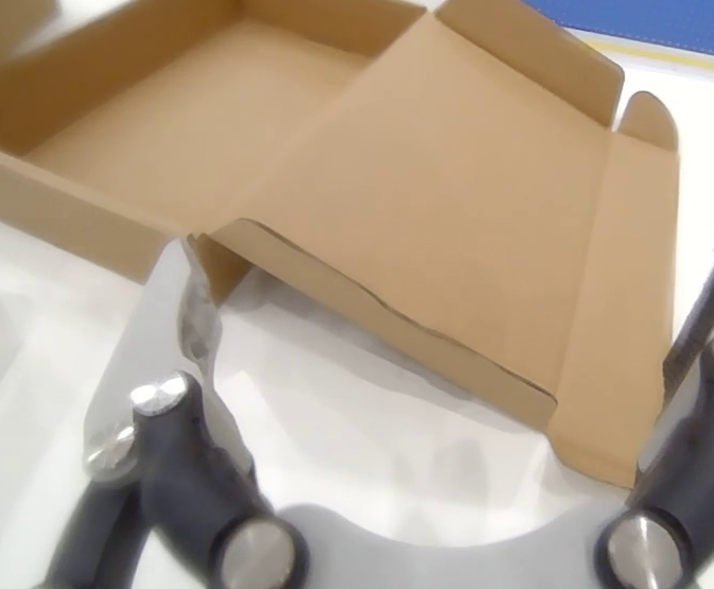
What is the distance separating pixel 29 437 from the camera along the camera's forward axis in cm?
28.8

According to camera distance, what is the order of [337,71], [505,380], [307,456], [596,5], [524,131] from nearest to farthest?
[505,380] < [307,456] < [524,131] < [337,71] < [596,5]

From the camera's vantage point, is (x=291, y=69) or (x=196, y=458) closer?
(x=196, y=458)

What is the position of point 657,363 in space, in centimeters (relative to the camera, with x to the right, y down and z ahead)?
(18.1, 4.5, 29.2)

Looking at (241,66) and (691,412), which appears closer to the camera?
(691,412)

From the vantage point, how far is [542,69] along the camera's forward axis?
443 mm

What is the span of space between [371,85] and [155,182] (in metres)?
0.17

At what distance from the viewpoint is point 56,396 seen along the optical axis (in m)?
0.30

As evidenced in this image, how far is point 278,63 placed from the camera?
48.4cm

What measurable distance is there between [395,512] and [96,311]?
0.20m

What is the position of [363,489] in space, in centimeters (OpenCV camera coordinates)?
(0.3, 9.4, 26.6)

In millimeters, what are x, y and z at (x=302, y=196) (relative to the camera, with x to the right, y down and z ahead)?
(-31, -53, 287)

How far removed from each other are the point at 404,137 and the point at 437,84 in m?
0.08

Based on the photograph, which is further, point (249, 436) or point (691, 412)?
point (249, 436)

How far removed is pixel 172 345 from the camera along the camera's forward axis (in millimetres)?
99

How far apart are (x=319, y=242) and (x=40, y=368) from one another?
0.537 ft

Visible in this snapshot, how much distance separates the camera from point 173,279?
0.366ft

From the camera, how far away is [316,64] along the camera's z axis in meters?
0.49

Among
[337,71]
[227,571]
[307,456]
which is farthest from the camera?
[337,71]

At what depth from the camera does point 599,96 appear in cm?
44.6

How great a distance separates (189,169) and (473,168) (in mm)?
210

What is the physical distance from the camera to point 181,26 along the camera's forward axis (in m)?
0.47

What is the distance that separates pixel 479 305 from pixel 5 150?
13.76 inches
